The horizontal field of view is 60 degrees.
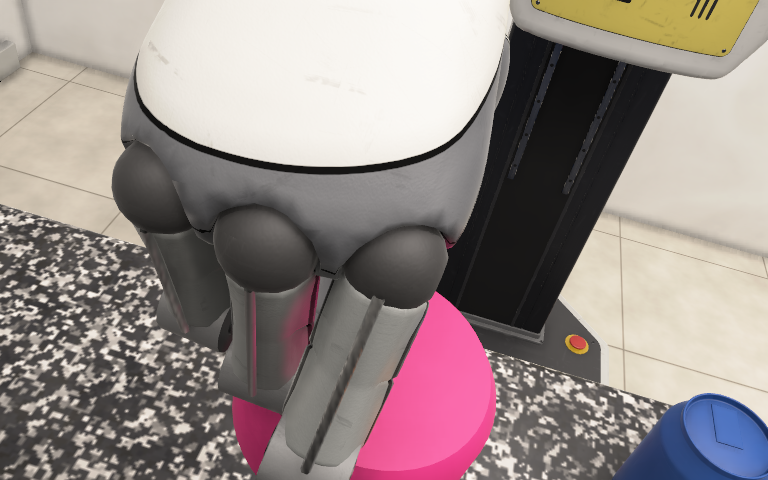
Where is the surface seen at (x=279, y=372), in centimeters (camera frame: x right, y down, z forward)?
(-2.3, 2.9, 14.5)

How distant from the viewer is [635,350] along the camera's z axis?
169.4cm

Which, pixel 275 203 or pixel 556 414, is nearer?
pixel 275 203

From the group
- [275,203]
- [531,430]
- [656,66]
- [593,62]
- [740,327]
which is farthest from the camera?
[740,327]

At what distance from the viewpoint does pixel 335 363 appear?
0.12 m

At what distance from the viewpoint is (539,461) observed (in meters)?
0.43

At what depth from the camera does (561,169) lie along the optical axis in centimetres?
105.7

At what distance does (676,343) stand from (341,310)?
5.932 ft

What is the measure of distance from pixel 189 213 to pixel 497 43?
0.07 metres

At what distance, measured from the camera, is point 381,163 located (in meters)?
0.11

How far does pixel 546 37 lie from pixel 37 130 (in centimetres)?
169.7

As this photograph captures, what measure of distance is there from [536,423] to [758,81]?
5.335 ft

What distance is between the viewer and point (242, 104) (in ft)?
0.36

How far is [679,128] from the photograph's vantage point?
1857 mm

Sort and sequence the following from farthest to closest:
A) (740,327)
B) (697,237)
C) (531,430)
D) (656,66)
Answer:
(697,237)
(740,327)
(656,66)
(531,430)

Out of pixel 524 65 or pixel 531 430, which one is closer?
pixel 531 430

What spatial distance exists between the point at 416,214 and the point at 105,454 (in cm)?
35.1

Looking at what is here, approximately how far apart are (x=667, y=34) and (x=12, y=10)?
207.9 centimetres

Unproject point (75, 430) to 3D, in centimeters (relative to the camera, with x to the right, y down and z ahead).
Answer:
(-18.4, 11.3, 39.8)

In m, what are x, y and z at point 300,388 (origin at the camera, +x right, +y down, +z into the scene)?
(-0.016, 0.029, 0.131)

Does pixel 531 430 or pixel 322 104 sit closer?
pixel 322 104

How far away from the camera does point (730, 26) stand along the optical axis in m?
0.69

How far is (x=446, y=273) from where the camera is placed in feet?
4.15
